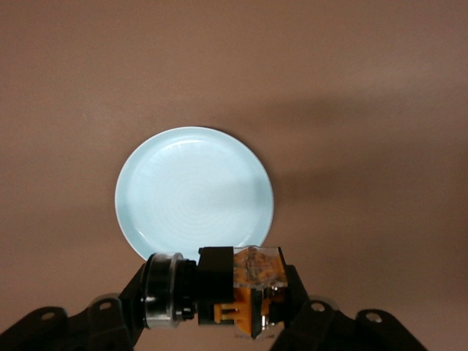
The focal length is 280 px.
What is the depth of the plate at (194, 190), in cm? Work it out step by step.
Actual span ≈ 18.3 cm
Opposite edges: (116, 210), (267, 175)
Span in pixels = sqrt((267 - 116)^2 + (210 - 175)^2) = 155 px
Distance from the camera = focal length * actual span / span in pixels = 280 * 18.3 / 155 = 33.1 cm
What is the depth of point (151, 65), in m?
0.319
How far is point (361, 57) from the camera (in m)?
0.318
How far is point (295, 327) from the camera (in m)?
0.094
